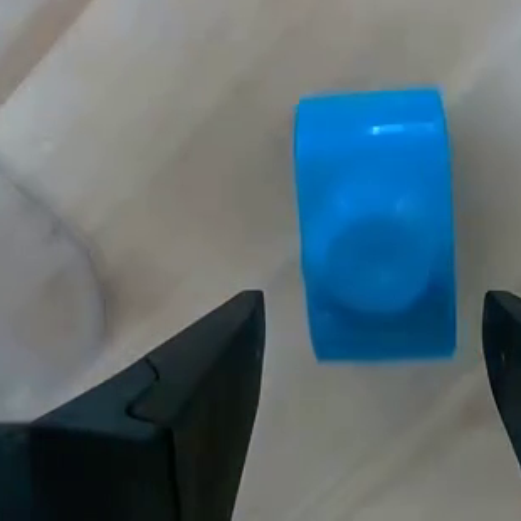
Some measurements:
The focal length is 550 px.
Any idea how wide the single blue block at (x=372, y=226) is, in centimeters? 2.8 cm
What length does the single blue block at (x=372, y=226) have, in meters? 0.058 m
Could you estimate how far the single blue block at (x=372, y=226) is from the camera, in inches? 3.7 in
